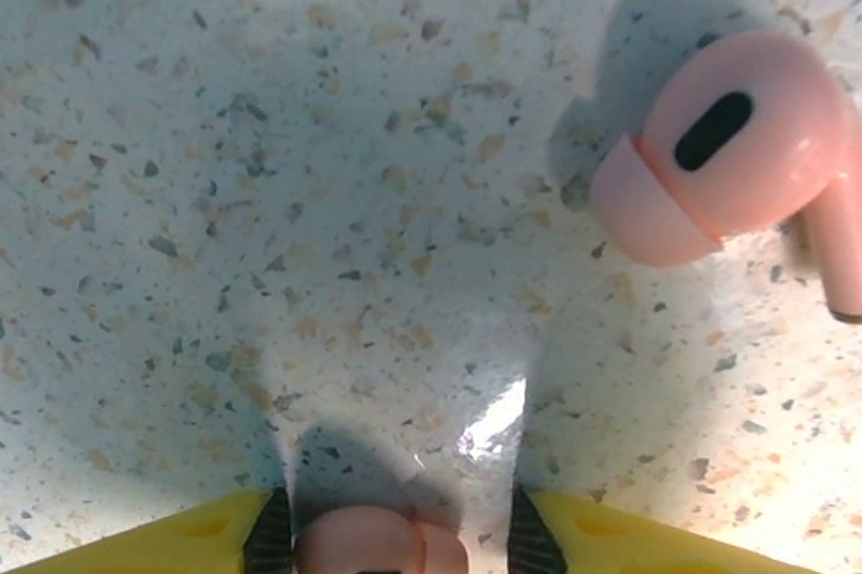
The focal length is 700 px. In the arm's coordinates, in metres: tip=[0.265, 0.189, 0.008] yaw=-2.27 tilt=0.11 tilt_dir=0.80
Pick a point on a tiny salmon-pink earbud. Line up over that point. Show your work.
Tiny salmon-pink earbud: pixel (377, 571)
Spot straight below the gripper: (400, 526)
Error right in the picture ≈ -0.001 m
Error up in the picture ≈ 0.000 m
Picture right, in the arm's axes = (cos(yaw), sin(yaw)) = (cos(-2.27), sin(-2.27)) = (-0.644, -0.765)
Picture up, in the arm's axes = (-sin(yaw), cos(yaw)) = (0.765, -0.644)
Move = error right * picture right + error up * picture up = -0.001 * (-0.644, -0.765) + 0.000 * (0.765, -0.644) = (0.001, 0.001) m
New position = tip + move = (0.265, 0.189) + (0.001, 0.001) = (0.266, 0.190) m
Distance to move = sqrt(0.001^2 + 0.001^2) = 0.001 m
Already lined up (within 0.02 m)? 0.001 < 0.02, so yes
